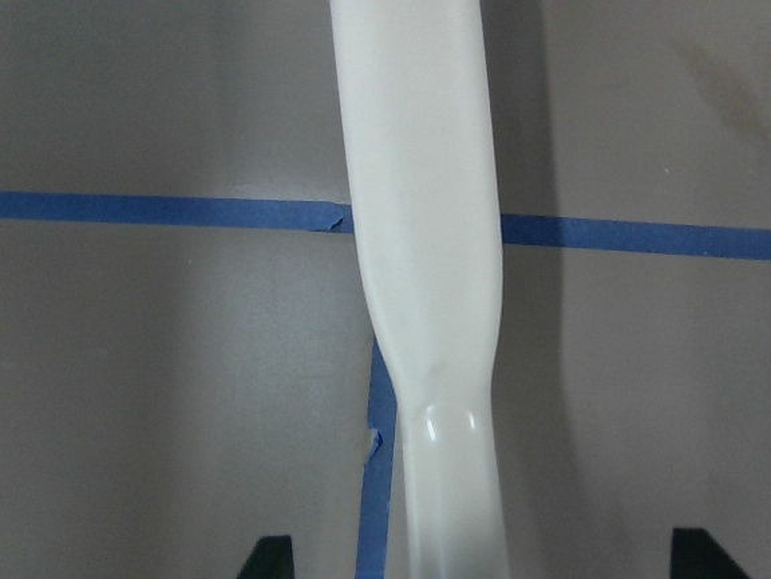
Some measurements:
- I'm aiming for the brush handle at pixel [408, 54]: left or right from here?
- I'd say left.
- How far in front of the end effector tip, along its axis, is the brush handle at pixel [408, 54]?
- Roughly 0.5 in ahead of the tips.
